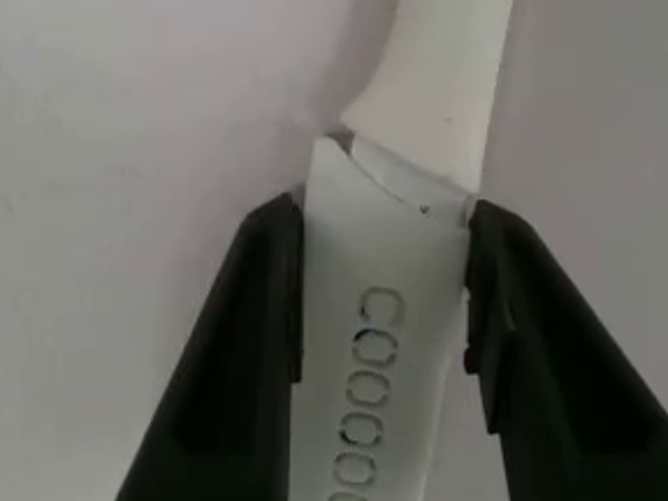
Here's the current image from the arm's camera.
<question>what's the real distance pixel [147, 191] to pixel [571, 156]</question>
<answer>8 centimetres</answer>
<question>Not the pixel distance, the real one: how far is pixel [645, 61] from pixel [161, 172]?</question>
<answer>9 centimetres</answer>
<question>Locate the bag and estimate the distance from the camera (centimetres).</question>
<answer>can't see any bag</answer>
